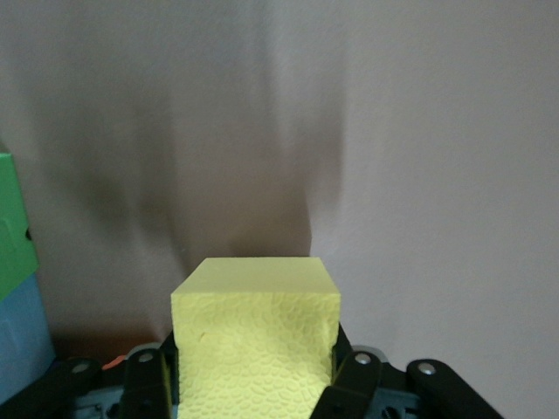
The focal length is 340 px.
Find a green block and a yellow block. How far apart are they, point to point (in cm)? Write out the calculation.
Green block: at (18, 257), depth ≈ 16.3 cm
Yellow block: at (255, 319), depth ≈ 12.4 cm
Offset across the image ≈ 12.0 cm
Depth offset = 16.3 - 12.4 = 3.9 cm
Straight-line distance = √(offset across the image² + depth offset²) = √(12.0² + 3.9²) = 12.6 cm
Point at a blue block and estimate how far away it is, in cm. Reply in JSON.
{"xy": [26, 345], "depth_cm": 17.3}
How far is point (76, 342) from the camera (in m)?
0.197
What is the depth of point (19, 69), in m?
0.144
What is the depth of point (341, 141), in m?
0.171
